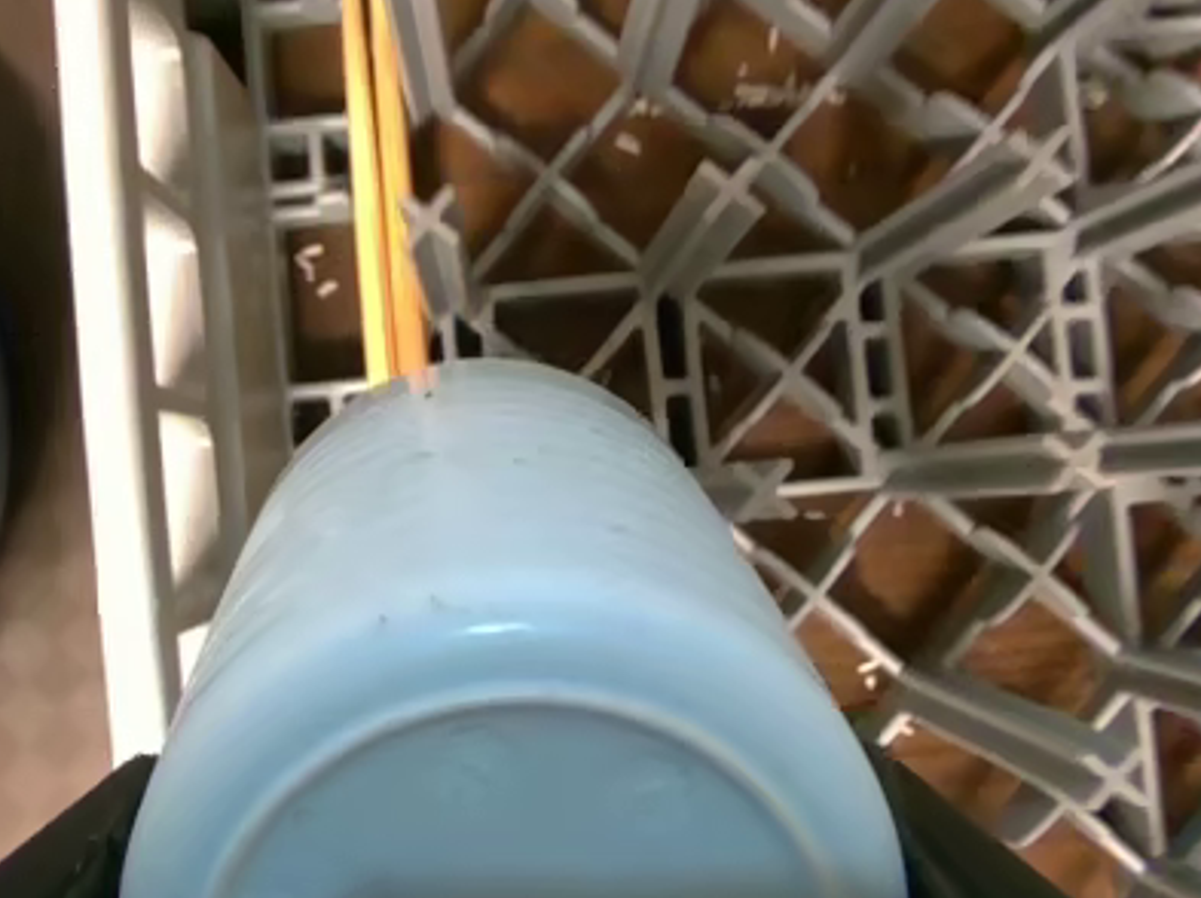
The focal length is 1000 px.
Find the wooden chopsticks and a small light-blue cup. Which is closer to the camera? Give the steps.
Wooden chopsticks: pixel (383, 175), depth ≈ 23.8 cm
Small light-blue cup: pixel (521, 664), depth ≈ 6.6 cm
Compare the depths: 6.6 < 23.8
Closer: small light-blue cup
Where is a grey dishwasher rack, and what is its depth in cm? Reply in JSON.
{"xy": [979, 297], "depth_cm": 25.2}
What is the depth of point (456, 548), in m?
0.075
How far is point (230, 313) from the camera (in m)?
0.208
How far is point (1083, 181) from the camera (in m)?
0.238
